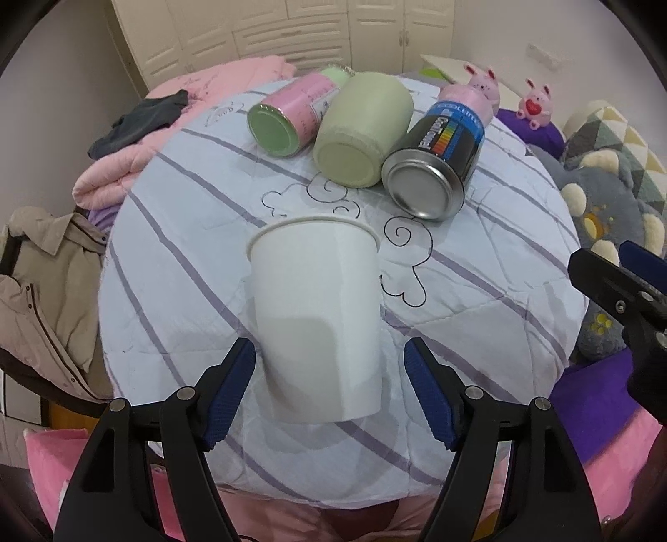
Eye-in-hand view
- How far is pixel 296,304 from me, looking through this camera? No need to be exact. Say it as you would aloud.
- ten centimetres
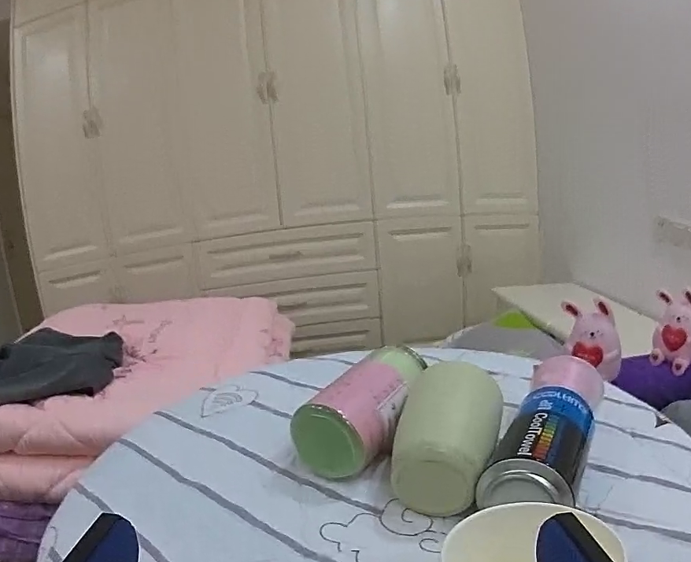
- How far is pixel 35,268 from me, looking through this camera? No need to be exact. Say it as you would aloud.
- one hundred ninety-five centimetres
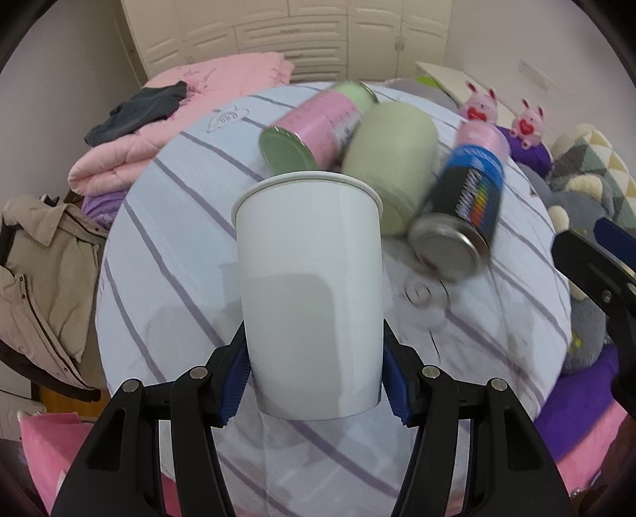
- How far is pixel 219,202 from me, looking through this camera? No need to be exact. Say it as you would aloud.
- twenty-two centimetres
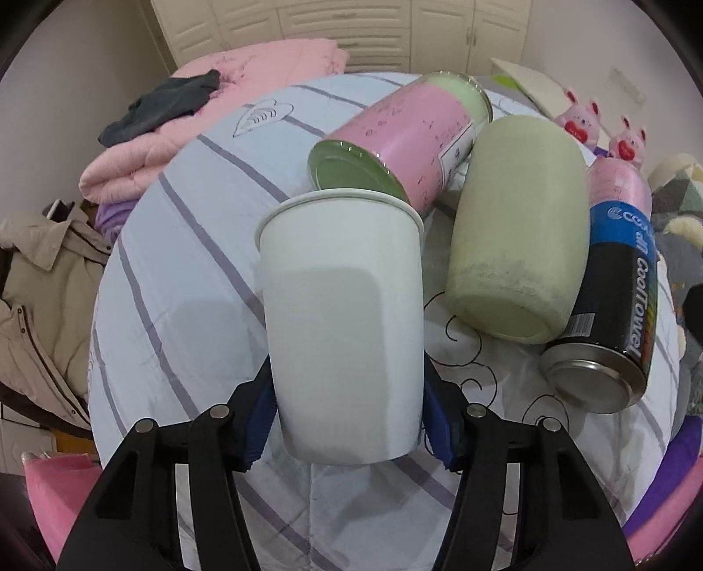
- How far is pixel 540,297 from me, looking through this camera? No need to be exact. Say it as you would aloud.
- eight centimetres
